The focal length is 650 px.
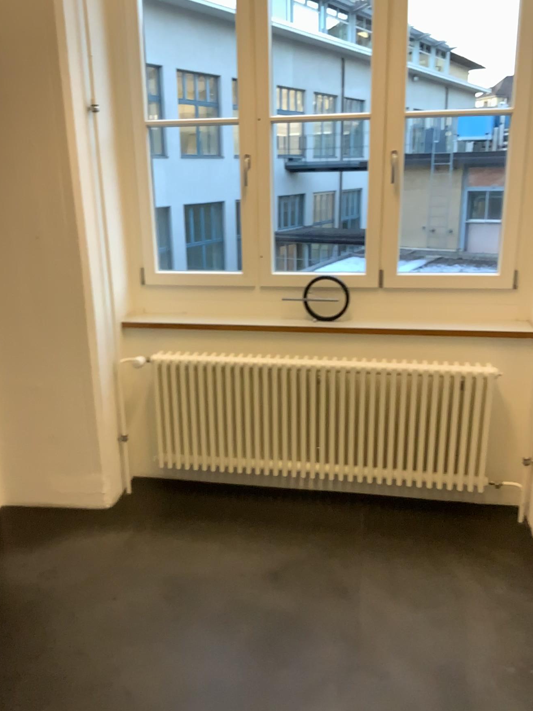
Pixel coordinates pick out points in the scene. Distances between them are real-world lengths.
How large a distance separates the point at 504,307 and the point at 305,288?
95 cm

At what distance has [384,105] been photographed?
2.98m

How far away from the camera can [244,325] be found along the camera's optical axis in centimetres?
324

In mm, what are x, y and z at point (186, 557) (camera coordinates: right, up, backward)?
(-346, -874, -2825)

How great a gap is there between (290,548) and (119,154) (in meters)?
2.03

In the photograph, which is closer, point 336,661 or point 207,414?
point 336,661

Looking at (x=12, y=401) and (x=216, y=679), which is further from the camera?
(x=12, y=401)

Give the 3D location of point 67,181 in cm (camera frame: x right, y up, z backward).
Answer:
(-86, 75, -282)

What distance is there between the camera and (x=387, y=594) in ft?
8.42

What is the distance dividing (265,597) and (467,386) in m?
1.30

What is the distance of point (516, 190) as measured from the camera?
303cm

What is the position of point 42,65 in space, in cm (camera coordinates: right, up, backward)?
(-92, 119, -269)

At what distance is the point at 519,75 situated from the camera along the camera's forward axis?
2.96 meters

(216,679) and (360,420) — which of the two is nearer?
(216,679)

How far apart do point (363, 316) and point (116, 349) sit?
1.27 meters

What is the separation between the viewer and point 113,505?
10.7ft

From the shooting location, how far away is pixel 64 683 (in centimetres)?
214

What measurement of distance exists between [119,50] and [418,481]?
8.20 ft

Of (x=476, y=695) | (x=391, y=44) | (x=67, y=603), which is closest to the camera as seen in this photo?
(x=476, y=695)

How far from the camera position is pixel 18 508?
10.6 ft

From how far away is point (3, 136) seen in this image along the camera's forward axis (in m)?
2.76

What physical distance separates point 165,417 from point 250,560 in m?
0.86

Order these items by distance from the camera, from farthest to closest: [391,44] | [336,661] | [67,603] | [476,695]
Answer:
1. [391,44]
2. [67,603]
3. [336,661]
4. [476,695]
